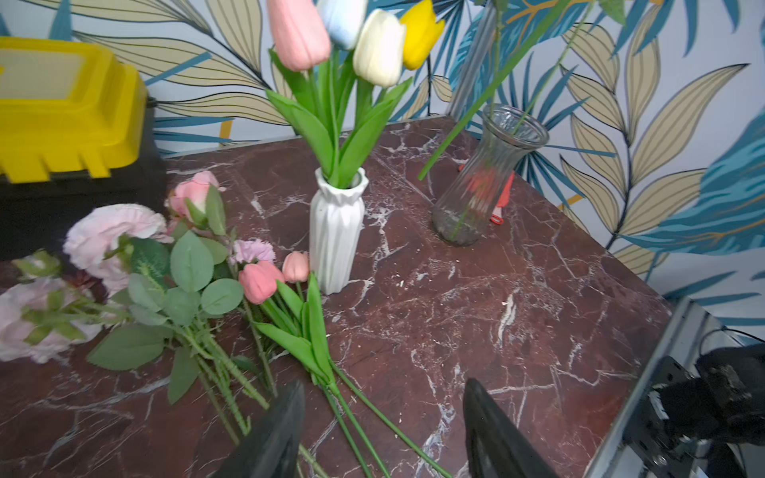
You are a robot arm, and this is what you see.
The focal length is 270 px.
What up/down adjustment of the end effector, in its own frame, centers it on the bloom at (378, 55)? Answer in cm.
up: 11.0 centimeters
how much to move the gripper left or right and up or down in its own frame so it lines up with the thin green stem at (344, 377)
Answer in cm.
left: 4.6 centimeters, down: 20.3 centimeters
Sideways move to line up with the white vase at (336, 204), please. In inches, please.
left: 1.9 inches
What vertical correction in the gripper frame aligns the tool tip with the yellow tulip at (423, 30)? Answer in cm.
up: 12.9 centimeters
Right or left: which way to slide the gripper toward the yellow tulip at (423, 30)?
right
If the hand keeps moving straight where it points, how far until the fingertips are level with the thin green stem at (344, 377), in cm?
15.8 centimeters
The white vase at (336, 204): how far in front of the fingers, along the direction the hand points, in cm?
19.9 centimeters
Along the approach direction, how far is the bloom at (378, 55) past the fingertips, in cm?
16.1 centimeters
